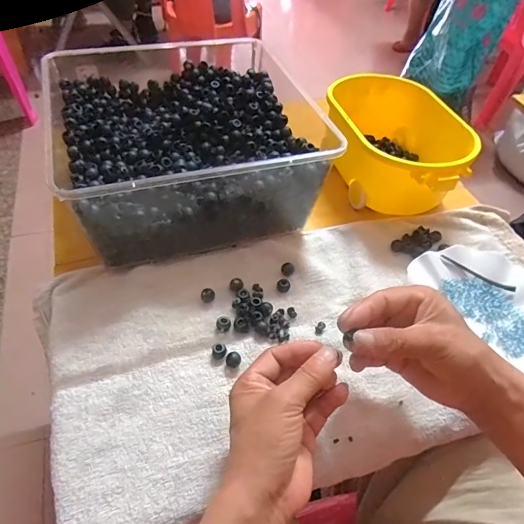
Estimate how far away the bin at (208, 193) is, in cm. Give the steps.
Edges: (45, 147), (346, 147)
True size across the view ≈ 38.9 cm
Size in pixels = 346 − 45 = 301 px
Focal length ≈ 420 px
Distance from the camera = focal length × true size ÷ size in pixels = 420 × 38.9 ÷ 301 = 54.3 cm
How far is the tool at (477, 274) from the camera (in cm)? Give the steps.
Edges: (441, 257), (516, 291)
True size across the view ≈ 9.9 cm
Size in pixels = √((516 − 441)² + (291 − 257)²) = 82 px
Distance from the camera = focal length × true size ÷ size in pixels = 420 × 9.9 ÷ 82 = 50.7 cm
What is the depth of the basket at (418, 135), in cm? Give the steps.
Edges: (335, 160), (475, 159)
True size across the view ≈ 20.2 cm
Size in pixels = √((475 − 335)² + (160 − 159)²) = 140 px
Distance from the camera = focal length × true size ÷ size in pixels = 420 × 20.2 ÷ 140 = 60.6 cm
